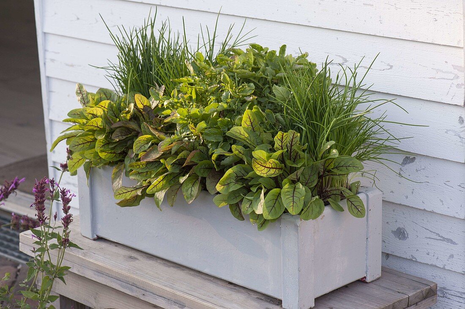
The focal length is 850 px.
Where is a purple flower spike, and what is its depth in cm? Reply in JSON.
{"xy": [40, 199], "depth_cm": 166.9}
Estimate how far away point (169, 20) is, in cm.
212.7
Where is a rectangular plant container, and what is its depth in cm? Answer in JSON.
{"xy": [241, 244], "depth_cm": 159.9}
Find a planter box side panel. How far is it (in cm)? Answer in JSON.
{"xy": [191, 236], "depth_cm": 168.1}
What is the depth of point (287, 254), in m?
1.524
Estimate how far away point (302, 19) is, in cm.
187.0
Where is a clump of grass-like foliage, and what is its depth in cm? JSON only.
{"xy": [161, 54], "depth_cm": 185.1}
